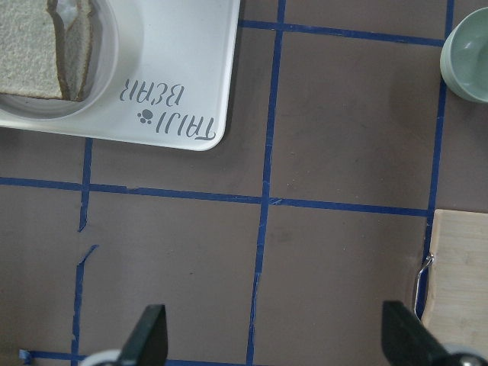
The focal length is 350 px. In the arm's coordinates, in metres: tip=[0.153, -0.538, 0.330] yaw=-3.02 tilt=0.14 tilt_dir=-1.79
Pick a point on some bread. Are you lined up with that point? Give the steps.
Bread: at (44, 33)
Going straight down, the gripper lands at: (244, 229)
Offset right in the picture ≈ -0.230 m
Offset up in the picture ≈ 0.241 m
Picture right, in the arm's axes = (cos(yaw), sin(yaw)) = (cos(-3.02), sin(-3.02)) = (-0.993, -0.121)
Picture up, in the arm's axes = (-sin(yaw), cos(yaw)) = (0.121, -0.993)
Move = offset right * picture right + offset up * picture up = -0.230 * (-0.993, -0.121) + 0.241 * (0.121, -0.993) = (0.258, -0.211) m
Target = tip + move = (0.153, -0.538) + (0.258, -0.211) = (0.411, -0.749) m
Distance to move = sqrt(0.258^2 + (-0.211)^2) = 0.333 m
Lined up (within 0.02 m)? 0.333 >= 0.02, so no
